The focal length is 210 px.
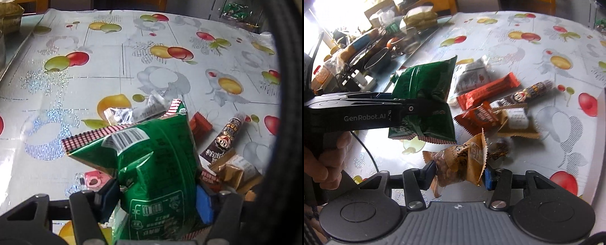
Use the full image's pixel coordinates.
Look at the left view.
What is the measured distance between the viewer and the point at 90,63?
0.38 m

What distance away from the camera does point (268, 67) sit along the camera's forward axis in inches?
20.10

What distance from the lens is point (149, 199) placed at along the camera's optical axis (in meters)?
0.12

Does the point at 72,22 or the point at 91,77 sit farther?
the point at 72,22

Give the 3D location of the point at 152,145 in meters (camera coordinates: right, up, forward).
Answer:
(0.001, -0.014, 0.130)

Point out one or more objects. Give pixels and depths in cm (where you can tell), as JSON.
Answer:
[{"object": "green snack bag", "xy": [162, 165], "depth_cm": 12.7}, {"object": "thick black cable", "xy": [292, 86]}]

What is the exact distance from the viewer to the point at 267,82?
0.45 metres

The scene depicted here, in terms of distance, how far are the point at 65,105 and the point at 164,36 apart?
0.33m

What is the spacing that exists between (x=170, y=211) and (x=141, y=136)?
51 mm

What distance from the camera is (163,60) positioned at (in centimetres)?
42.6

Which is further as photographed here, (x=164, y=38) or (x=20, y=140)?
(x=164, y=38)

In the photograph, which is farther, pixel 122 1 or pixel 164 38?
pixel 122 1

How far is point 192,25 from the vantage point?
1.958 ft

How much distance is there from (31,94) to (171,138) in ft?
0.92

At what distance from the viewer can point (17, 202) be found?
0.19m

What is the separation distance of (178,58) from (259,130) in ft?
0.75

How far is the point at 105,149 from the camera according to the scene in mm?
134

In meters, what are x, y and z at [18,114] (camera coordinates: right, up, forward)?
(-0.203, 0.014, 0.275)
